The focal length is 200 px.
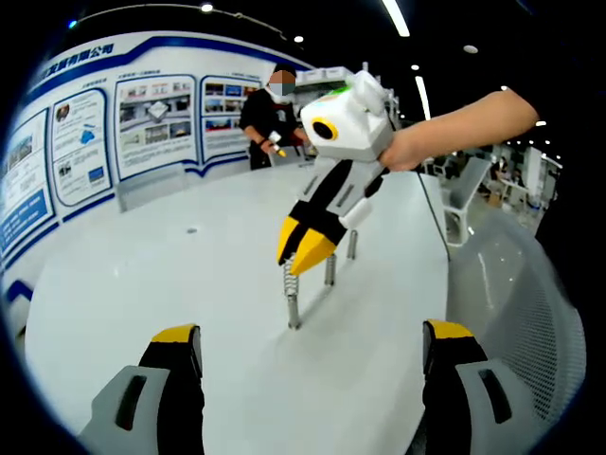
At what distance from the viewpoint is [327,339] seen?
22.7cm

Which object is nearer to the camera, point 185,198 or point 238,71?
point 185,198

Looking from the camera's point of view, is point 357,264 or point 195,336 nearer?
point 195,336

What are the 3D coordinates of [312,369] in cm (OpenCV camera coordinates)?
(0.5, 15.5, 19.0)

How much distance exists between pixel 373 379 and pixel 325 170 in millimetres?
241

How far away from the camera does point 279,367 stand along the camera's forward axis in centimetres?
19.1

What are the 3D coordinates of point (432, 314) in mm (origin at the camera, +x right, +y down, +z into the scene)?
(191, 126, 249)

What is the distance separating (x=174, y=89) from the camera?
135.9cm

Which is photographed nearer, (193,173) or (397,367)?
(397,367)

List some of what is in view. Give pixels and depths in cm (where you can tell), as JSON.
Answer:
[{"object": "pin", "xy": [294, 311], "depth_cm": 22.7}, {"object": "grey mesh chair", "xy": [530, 313]}, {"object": "spring", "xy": [289, 277]}]

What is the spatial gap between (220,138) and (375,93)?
8.214 feet

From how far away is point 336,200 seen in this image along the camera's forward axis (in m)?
0.183

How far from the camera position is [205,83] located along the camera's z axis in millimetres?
1623

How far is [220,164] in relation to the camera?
2246mm

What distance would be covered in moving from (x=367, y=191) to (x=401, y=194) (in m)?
0.749

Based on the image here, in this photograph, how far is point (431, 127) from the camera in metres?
0.187

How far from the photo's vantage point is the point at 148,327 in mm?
206

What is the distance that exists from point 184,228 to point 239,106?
2360 millimetres
